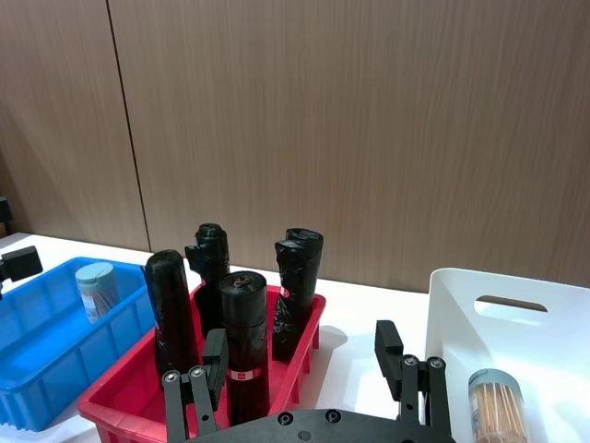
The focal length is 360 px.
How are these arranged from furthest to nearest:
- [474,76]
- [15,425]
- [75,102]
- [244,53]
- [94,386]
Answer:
1. [75,102]
2. [244,53]
3. [474,76]
4. [15,425]
5. [94,386]

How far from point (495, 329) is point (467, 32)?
378 millimetres

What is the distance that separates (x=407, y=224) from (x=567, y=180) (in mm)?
218

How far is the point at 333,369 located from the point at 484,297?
0.29m

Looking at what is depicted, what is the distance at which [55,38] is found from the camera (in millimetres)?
652

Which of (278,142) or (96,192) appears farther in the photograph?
(96,192)

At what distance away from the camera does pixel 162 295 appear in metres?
0.37

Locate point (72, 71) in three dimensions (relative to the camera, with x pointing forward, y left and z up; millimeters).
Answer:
(667, 410, 279)

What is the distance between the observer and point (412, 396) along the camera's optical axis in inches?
4.89

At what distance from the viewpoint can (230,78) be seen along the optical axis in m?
0.58

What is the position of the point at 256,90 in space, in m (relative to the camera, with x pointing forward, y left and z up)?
(0.578, 0.059, 0.209)

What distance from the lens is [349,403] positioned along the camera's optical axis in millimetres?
405

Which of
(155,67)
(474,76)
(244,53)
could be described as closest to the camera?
(474,76)

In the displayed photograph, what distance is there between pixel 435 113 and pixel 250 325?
0.39m

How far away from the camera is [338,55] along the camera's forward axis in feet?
1.71

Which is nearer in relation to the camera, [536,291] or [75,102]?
[536,291]

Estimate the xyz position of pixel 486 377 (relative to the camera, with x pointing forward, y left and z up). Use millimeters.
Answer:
(369, -198, -160)

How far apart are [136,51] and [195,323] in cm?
46.9

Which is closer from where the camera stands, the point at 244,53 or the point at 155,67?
the point at 244,53

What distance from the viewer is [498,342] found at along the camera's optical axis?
17.74 inches

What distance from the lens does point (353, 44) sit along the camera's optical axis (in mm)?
510

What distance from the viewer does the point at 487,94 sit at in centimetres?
47.9

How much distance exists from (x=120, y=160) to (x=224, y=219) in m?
0.24
